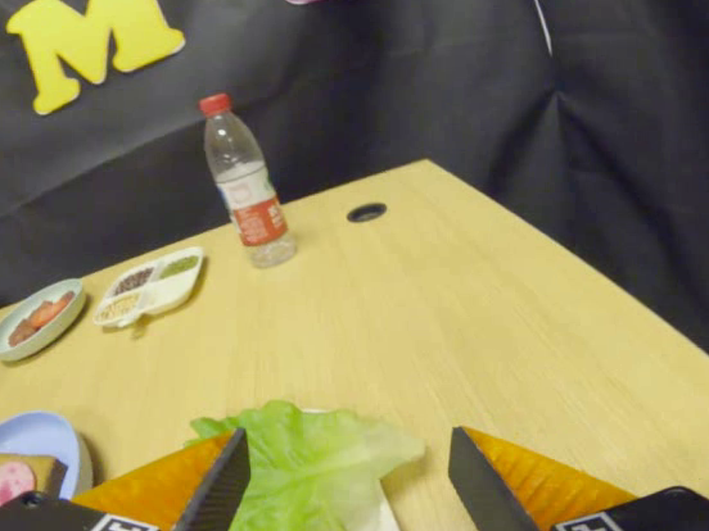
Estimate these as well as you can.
Note to self: check how much farther the surface at [366, 226] is from the camera than the leafy greens @ [298, 468].

It's 30.3 centimetres farther away.

Given the pale green plate @ [36, 318] and the blue plate @ [48, 434], return the one closer to the camera.

Looks like the blue plate.

which one closer to camera, the surface at [587, 303] or the surface at [32, 287]?

The surface at [587, 303].

Estimate how far from the lens the table @ [478, 334] is.

I'd estimate 28.5 centimetres.

How far away does the surface at [94, 208] sit from the point where this was shot?

It's 73.1 centimetres away.

If I'm looking through this camera, how far away is the surface at [412, 268]?

Depth: 38.9 centimetres.

Give me the depth of the surface at [210, 400].

The camera is 30.0 centimetres from the surface at [210, 400].

Give the depth of the surface at [660, 399] relative to the camera.

That's 17.9 centimetres.

